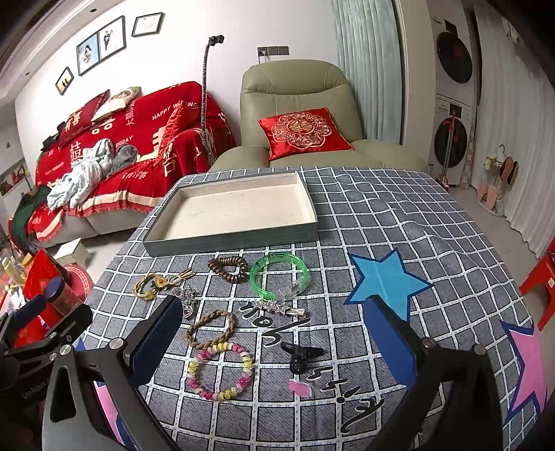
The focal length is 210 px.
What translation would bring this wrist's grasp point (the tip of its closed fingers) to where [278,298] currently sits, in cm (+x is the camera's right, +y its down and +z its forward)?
(0.7, 3.8, 12.5)

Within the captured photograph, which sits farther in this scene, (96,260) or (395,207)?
(96,260)

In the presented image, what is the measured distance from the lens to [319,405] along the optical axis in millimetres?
149

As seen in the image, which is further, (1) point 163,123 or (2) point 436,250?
(1) point 163,123

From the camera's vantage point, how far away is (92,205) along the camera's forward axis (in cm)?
100.2

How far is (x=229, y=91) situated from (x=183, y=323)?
180.3 cm

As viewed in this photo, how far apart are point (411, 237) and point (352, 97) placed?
128.5 centimetres

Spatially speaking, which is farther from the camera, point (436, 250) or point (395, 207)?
point (395, 207)

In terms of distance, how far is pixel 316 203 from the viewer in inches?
16.27

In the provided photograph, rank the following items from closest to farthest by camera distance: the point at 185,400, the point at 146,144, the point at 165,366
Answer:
the point at 185,400 < the point at 165,366 < the point at 146,144

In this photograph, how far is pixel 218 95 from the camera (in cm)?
145.8

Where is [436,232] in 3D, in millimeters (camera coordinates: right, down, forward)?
(304, -9, 310)

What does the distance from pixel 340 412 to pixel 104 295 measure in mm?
376

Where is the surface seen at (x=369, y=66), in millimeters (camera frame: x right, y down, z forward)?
(606, -1057, 901)

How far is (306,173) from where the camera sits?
534 millimetres

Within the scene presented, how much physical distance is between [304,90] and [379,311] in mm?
1425

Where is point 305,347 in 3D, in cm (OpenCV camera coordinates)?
(3.2, 10.7, 18.7)

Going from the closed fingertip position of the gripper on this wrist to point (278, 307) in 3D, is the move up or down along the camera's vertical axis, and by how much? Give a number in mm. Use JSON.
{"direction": "down", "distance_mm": 46}

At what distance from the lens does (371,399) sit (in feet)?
0.468

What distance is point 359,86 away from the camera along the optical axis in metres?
1.113

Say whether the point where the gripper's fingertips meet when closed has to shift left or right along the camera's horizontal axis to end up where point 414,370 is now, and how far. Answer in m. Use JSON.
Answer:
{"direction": "right", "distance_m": 0.049}

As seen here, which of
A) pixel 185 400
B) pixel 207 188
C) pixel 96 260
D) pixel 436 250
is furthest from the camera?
pixel 96 260

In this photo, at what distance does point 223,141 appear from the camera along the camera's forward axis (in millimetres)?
1378

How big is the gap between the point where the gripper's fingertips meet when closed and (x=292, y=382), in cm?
11.4

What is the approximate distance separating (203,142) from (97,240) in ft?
4.318

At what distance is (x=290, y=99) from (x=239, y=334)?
4.394 feet

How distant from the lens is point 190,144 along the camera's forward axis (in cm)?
90.1
